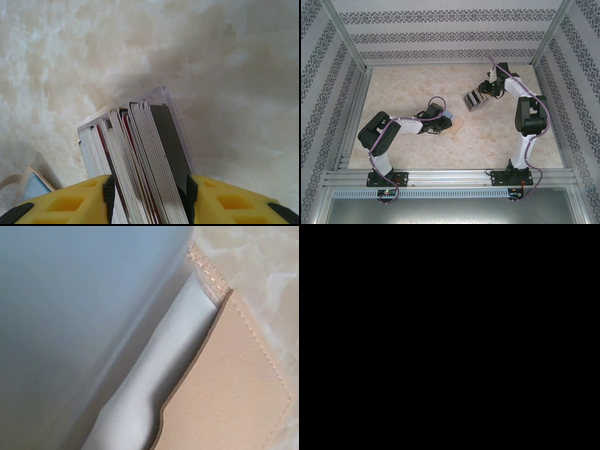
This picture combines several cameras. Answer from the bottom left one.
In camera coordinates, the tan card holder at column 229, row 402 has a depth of 134 mm.
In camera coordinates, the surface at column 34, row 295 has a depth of 79 mm.
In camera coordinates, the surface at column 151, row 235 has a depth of 101 mm.
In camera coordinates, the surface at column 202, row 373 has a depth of 121 mm.
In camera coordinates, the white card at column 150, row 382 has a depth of 106 mm.
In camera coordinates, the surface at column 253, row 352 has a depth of 141 mm.
